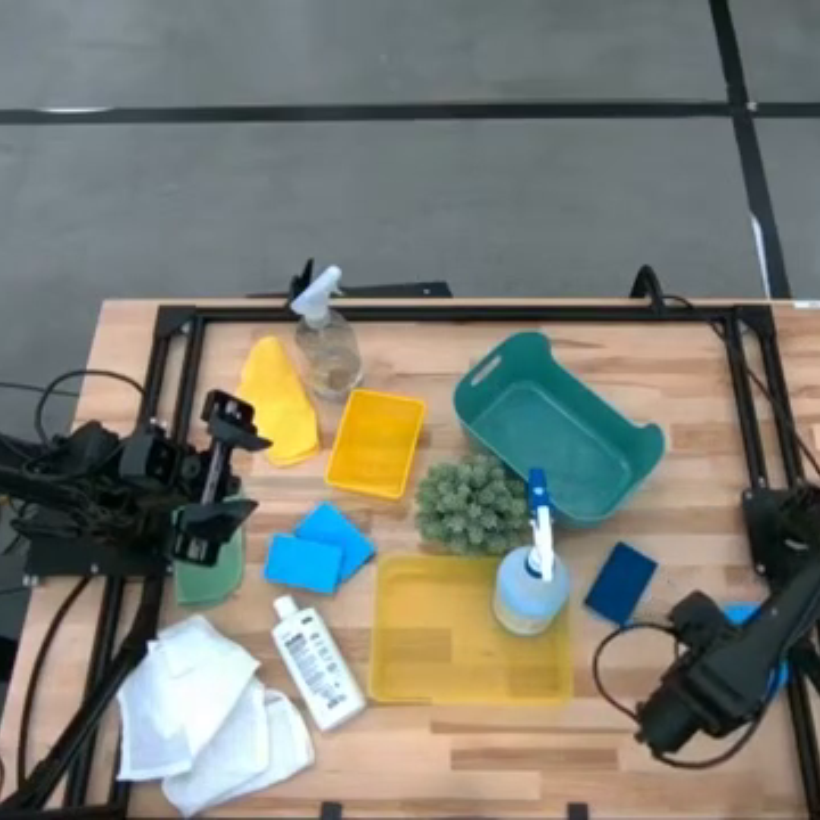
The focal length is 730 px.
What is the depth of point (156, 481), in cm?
72.0
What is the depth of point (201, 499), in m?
0.747
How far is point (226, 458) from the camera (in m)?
0.777
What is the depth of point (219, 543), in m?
0.739
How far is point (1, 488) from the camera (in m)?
0.838
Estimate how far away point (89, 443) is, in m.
0.735
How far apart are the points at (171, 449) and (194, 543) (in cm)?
9.8
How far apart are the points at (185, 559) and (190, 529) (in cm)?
3.0
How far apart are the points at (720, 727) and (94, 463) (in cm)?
68.1
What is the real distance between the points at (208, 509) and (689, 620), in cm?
55.4
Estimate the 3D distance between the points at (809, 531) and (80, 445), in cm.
83.2
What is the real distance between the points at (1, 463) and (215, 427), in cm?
24.5
